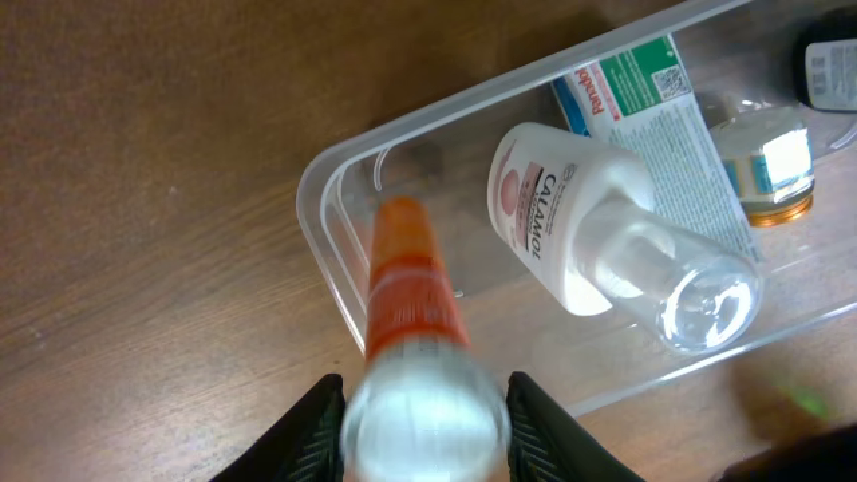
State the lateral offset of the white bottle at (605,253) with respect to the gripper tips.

From here, 52 mm to the right.

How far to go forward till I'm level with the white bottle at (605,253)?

Approx. 42 mm.

